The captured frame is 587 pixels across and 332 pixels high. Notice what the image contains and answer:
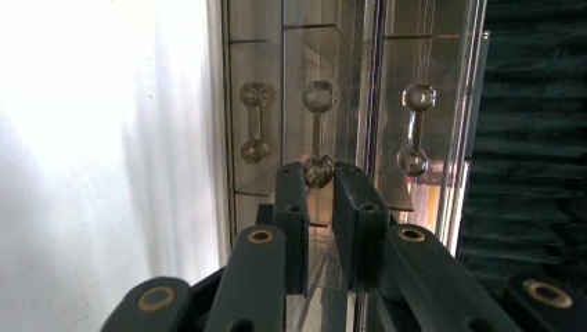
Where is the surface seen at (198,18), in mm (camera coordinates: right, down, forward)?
(-38, -59, 120)

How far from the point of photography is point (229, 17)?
0.437ft

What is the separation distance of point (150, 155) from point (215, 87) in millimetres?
49

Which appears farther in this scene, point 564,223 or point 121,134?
point 564,223

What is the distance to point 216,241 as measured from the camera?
14.8 cm

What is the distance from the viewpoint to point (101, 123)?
3.22 inches

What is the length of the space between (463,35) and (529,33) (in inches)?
73.03

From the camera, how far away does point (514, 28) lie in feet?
4.873

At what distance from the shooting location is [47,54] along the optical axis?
2.64 inches

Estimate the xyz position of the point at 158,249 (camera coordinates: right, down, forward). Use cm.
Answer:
(-4.8, 3.0, 10.8)

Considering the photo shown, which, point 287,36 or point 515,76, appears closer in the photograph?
point 287,36

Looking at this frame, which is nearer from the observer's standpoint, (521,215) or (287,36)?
(287,36)

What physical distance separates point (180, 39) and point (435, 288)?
0.364ft

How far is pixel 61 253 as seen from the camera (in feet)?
0.242

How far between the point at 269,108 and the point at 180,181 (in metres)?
0.050

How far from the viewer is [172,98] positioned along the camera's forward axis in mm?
109

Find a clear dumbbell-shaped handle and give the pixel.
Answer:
[319, 130]

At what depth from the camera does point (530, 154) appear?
1595 millimetres
